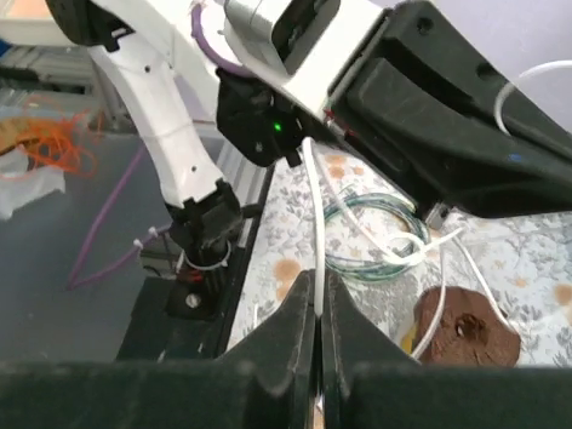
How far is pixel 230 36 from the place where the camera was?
19.7 cm

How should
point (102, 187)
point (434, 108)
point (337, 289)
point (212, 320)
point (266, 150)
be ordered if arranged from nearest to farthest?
point (337, 289) → point (434, 108) → point (266, 150) → point (212, 320) → point (102, 187)

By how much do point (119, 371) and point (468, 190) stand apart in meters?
0.213

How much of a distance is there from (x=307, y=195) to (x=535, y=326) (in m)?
0.394

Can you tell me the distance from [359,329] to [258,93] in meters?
0.267

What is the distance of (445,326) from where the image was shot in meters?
0.477

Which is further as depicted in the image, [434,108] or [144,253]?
[144,253]

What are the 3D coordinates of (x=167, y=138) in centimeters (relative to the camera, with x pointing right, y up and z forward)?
(-12.8, 8.3, 53.2)

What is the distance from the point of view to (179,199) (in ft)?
1.847

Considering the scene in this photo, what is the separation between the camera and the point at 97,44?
0.476 metres

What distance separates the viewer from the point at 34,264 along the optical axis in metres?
0.709

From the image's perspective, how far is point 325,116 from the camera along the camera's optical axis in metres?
0.210

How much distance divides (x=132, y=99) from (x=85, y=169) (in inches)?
14.98

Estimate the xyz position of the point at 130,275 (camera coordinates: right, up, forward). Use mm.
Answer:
(-219, -87, 693)

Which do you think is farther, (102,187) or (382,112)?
(102,187)

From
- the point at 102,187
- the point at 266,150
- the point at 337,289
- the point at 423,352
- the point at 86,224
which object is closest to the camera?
the point at 337,289

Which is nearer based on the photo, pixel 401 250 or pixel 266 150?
pixel 266 150

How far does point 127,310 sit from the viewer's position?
0.653 meters

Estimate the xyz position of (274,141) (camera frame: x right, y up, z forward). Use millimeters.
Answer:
(-7, 51, 334)

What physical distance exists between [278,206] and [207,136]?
0.224 m

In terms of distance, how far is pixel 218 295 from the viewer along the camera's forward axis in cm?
65.9

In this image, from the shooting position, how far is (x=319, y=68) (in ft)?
0.682

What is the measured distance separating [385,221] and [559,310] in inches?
11.03
